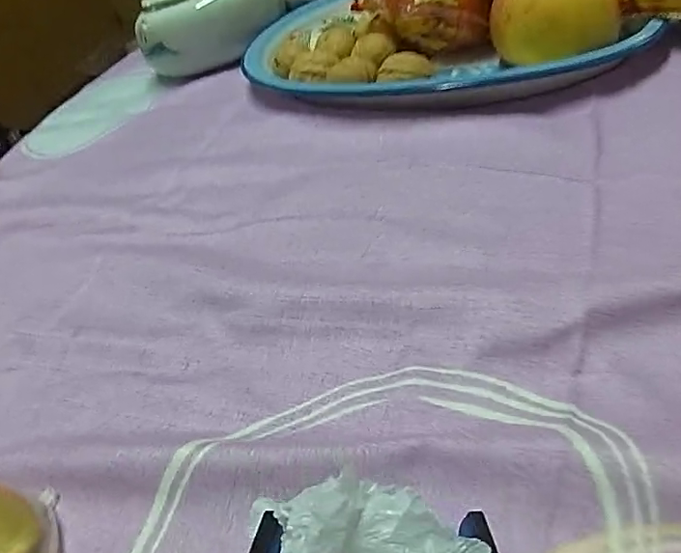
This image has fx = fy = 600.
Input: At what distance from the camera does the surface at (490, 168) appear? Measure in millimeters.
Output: 269
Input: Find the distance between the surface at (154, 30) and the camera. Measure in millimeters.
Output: 472
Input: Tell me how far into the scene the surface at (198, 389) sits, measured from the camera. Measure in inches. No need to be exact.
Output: 8
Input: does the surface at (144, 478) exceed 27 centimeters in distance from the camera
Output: no
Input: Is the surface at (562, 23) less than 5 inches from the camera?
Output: no
